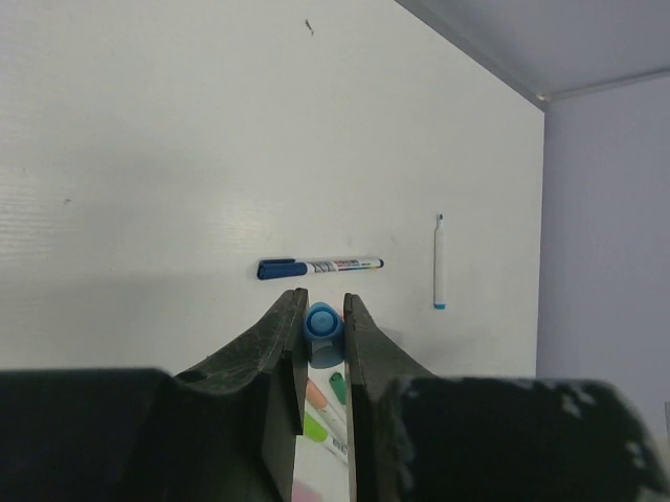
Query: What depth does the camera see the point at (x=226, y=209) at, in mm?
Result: 280 millimeters
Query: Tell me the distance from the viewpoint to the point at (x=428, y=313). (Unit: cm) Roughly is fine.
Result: 47 centimeters
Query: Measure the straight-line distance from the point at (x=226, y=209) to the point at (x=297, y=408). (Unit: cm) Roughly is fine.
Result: 20 centimeters
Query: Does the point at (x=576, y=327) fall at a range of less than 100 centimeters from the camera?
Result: yes
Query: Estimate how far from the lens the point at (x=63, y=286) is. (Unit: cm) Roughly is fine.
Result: 21 centimeters
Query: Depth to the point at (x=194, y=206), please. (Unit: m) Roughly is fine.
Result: 0.26 meters
